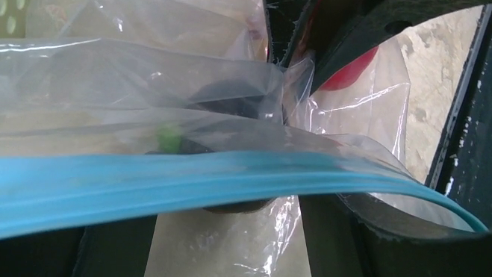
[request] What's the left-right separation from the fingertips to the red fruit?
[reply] 6.5 cm to the right.
